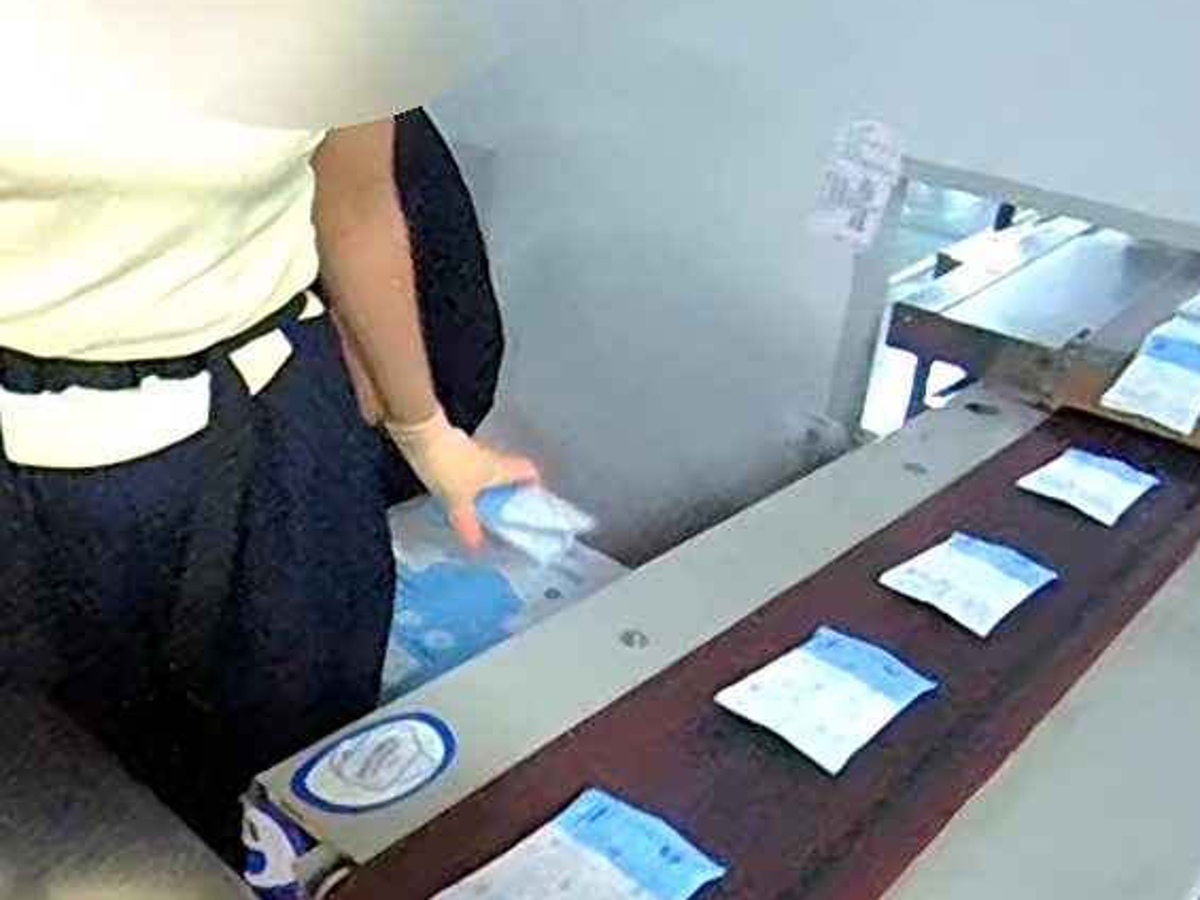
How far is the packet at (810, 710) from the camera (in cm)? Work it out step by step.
Edge pixels: (714, 700), (935, 683)
Physical span ≈ 14.5 cm
Span in the image = √((935 - 714)² + (700 - 683)²) = 222 px
Focal length ≈ 1230 px
Depth = focal length × physical span / span in the image = 1230 × 14.5 / 222 = 80.3 cm
